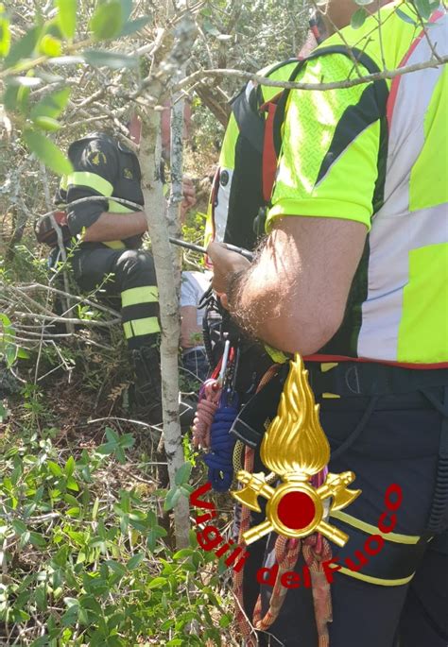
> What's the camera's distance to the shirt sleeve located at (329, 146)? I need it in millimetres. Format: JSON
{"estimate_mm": 1345}
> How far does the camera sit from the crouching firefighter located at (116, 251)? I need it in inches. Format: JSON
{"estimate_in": 113.0}
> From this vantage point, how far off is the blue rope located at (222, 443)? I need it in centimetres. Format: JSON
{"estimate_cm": 165.3}
